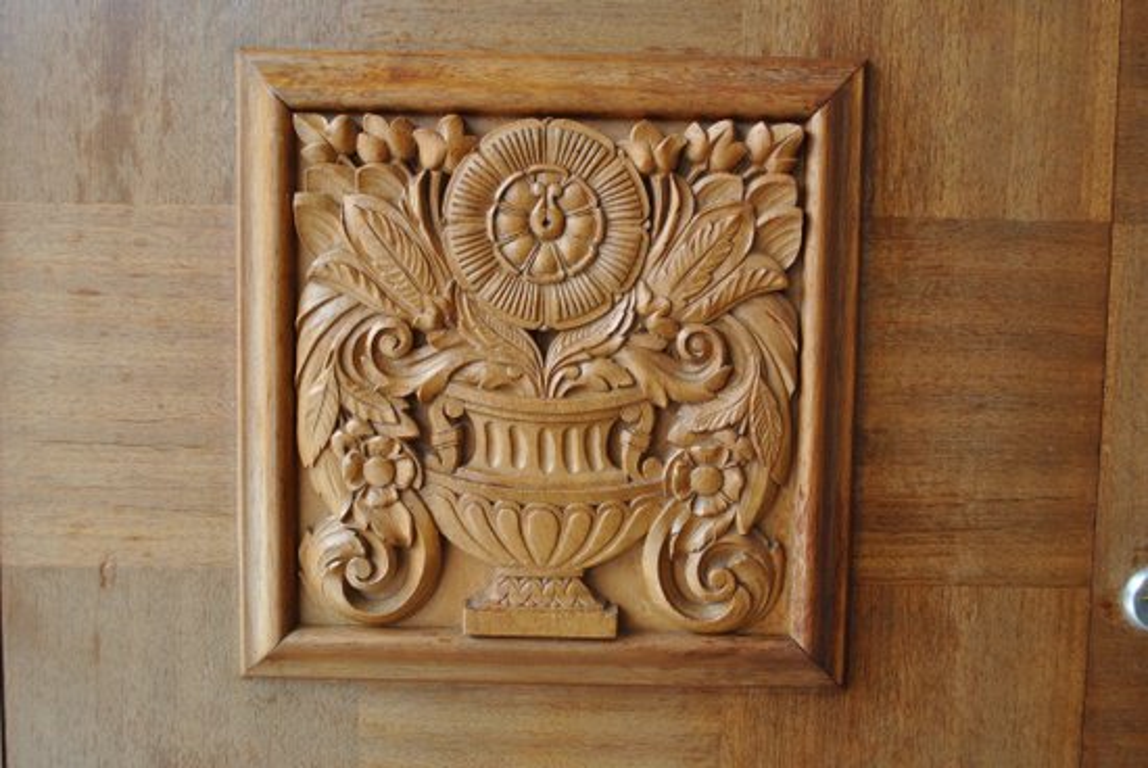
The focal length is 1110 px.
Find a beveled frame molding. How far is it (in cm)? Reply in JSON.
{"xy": [600, 101], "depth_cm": 59.8}
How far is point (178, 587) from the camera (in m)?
0.630
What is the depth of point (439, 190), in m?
0.607
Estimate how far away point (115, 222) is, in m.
0.613
